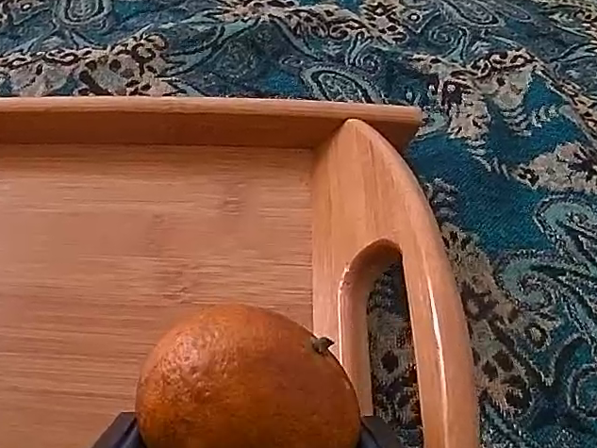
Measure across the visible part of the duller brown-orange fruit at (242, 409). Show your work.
Real span ≈ 4.1 cm
Edge pixels: (138, 421), (355, 398)
Span in pixels = √((355 - 138)² + (421 - 398)²) = 218 px
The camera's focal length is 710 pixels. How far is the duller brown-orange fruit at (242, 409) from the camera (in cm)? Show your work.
Depth = focal length × real span / span in pixels = 710 × 4.1 / 218 = 13.4 cm
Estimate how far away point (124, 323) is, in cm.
21.6
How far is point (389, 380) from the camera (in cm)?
20.5
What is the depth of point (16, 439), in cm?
18.5
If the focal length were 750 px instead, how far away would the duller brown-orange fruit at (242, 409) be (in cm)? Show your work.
Depth = focal length × real span / span in pixels = 750 × 4.1 / 218 = 14.1 cm
